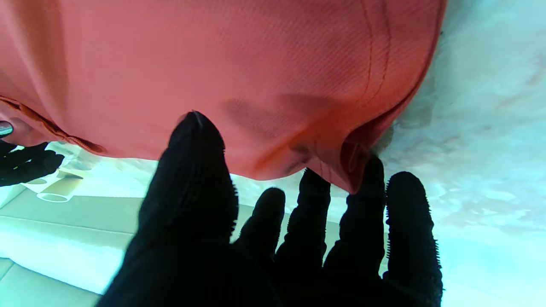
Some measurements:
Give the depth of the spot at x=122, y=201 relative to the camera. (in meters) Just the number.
0.417

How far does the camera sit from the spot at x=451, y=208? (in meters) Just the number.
0.162

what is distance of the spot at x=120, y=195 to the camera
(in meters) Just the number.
0.428

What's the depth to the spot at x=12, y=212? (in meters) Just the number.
0.481

